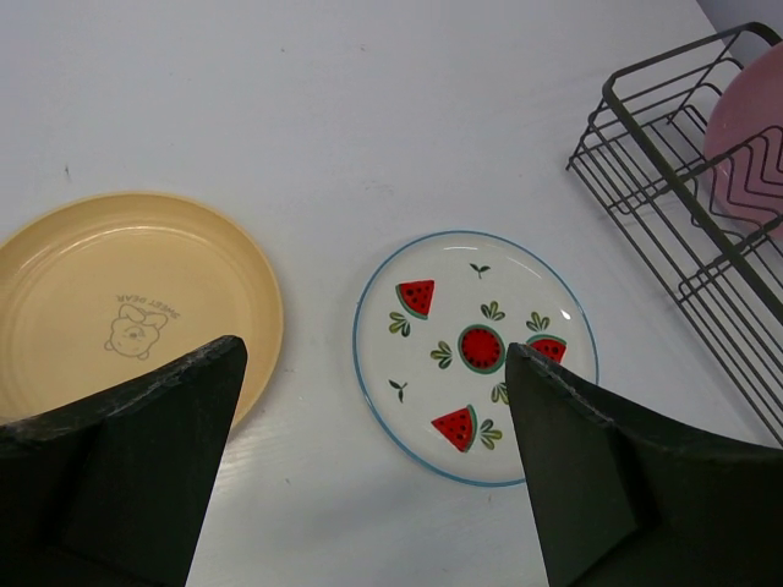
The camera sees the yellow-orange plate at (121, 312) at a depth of 335mm.
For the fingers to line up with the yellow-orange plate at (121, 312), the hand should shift 184mm left.
